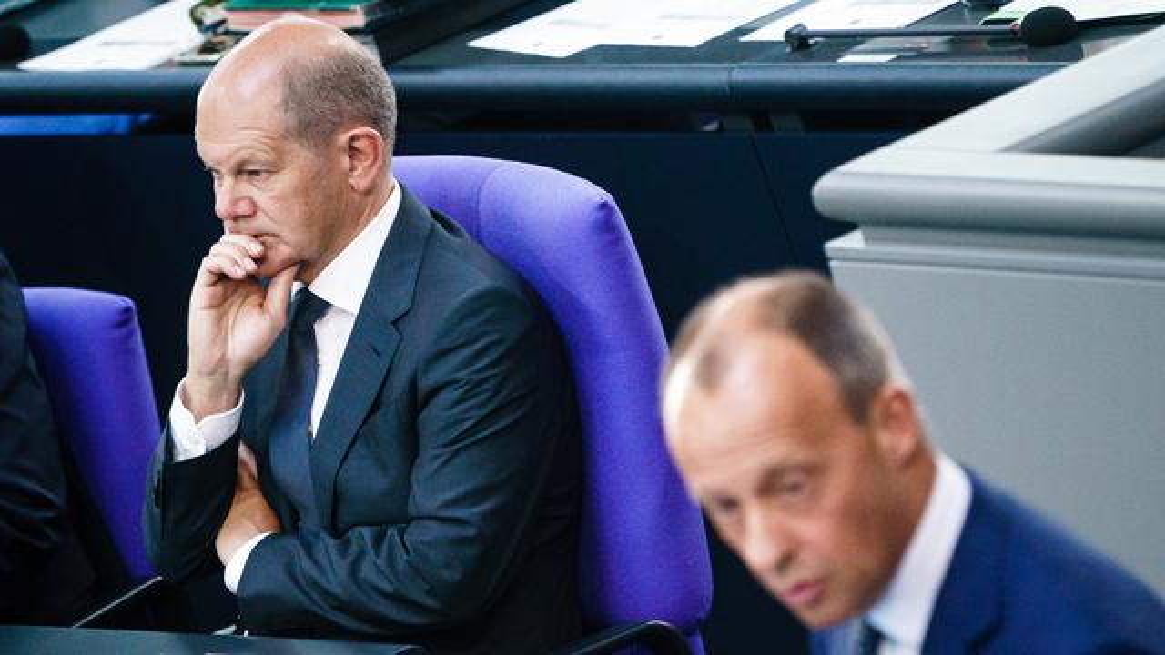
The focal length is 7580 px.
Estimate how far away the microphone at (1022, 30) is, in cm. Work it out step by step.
Edge pixels: (786, 45), (1077, 24)
Physical size across the line of sight: about 30.6 cm
Size in the image = sqrt((1077 - 786)^2 + (45 - 24)^2) = 292 px
Distance from the camera = focal length * physical size / size in the image = 7580 * 30.6 / 292 = 794.3 cm
